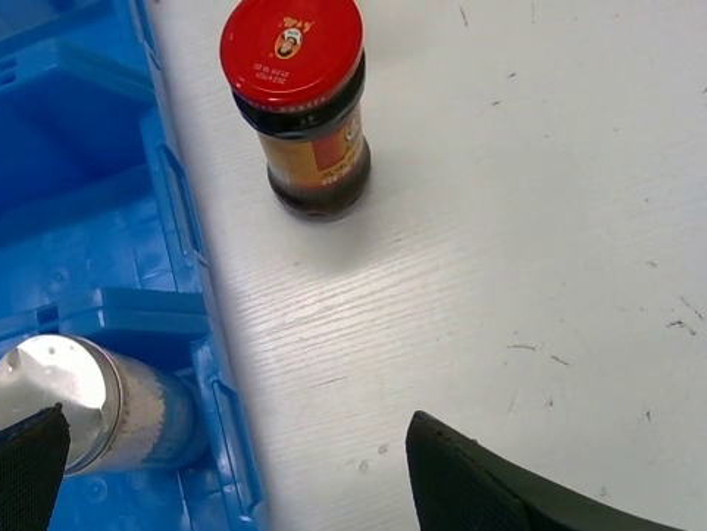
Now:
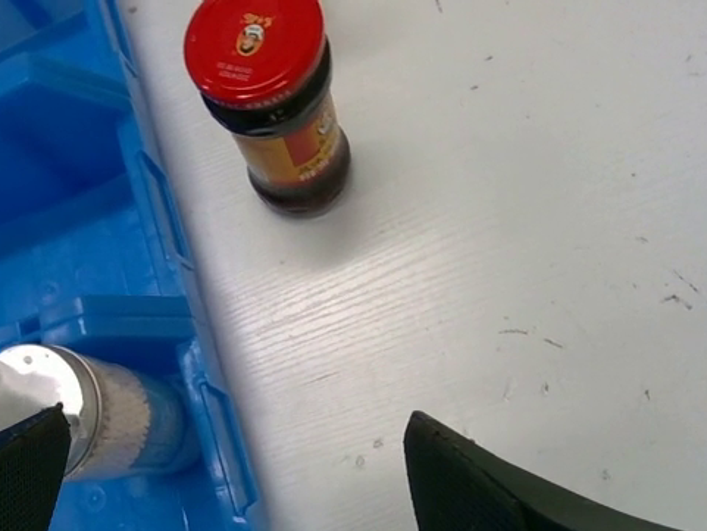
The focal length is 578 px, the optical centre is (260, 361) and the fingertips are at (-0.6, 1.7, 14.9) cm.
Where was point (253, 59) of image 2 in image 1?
[290, 63]
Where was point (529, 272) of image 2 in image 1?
[540, 290]
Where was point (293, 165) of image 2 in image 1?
[317, 169]
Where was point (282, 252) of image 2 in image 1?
[297, 254]
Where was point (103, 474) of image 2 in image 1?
[114, 467]
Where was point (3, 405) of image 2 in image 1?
[23, 395]
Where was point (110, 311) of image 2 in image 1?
[129, 304]
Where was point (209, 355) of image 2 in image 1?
[221, 352]
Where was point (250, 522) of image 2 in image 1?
[256, 521]
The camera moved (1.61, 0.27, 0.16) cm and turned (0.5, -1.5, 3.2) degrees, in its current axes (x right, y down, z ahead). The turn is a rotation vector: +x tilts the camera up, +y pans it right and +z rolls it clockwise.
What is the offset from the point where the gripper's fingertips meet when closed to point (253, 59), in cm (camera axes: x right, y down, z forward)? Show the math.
Same point in image 1: (290, 63)
Lens distortion: small
Corrected for the turn = (290, 63) rotated by (-0.5, 1.5, -3.2) degrees = (289, 67)
Shift in x = 289 - 253 = 36 px
Pixels from centre = 289 - 260 = 29 px
Depth = (focal length * move right - pixels from centre * move ahead) / shift = (578 * 1.61 - 29 * 0.16) / 36 = (930.58 - 4.64) / 36 = 925.94 / 36 = 25.7 cm
Right of the camera: about -0.3 cm
Down from the camera: about -13.6 cm
From the fingertips = (right, down, depth) - fingertips = (-0.3, -13.6, 25.7) - (-0.6, 1.7, 14.9) = (0.3, -15.3, 10.8) cm
Is that point where the fingertips would close? no
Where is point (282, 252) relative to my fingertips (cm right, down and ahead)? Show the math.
Same point in image 1: (297, 254)
Lens distortion: small
Corrected for the turn = (297, 254) rotated by (-0.5, 1.5, -3.2) degrees = (306, 257)
Shift in x = 306 - 282 = 24 px
Pixels from centre = 306 - 260 = 46 px
Depth = (focal length * move right - pixels from centre * move ahead) / shift = (578 * 1.61 - 46 * 0.16) / 24 = (930.58 - 7.36) / 24 = 923.22 / 24 = 38.5 cm
Right of the camera = (x - centre x) * depth / focal length = (282 - 260) * 38.5 / 578 = 1.5 cm
Down from the camera = (y - centre y) * depth / focal length = (252 - 361) * 38.5 / 578 = -7.3 cm
From the fingertips = (right, down, depth) - fingertips = (1.5, -7.3, 38.5) - (-0.6, 1.7, 14.9) = (2.1, -9.0, 23.6) cm
Is that point where the fingertips would close? no
